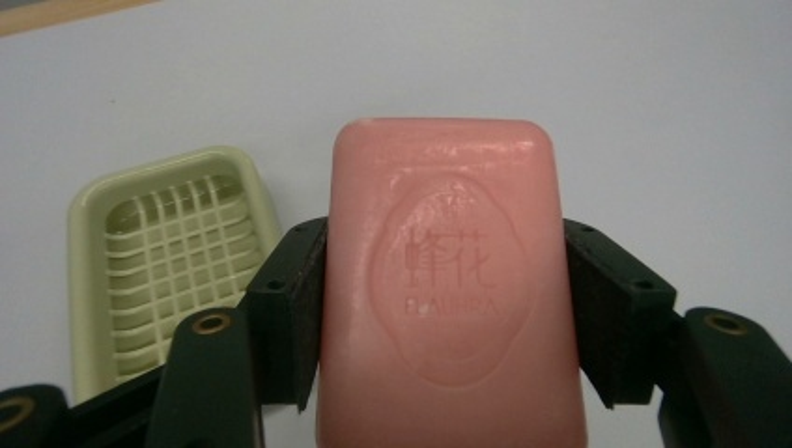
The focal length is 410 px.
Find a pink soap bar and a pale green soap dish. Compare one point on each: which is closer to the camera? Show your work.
Pink soap bar: pixel (449, 374), depth ≈ 7.4 cm
Pale green soap dish: pixel (174, 230), depth ≈ 19.5 cm
Comparison: 7.4 < 19.5
Closer to the camera: pink soap bar
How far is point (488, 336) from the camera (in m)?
0.08
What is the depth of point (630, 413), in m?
0.18
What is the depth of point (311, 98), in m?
0.26
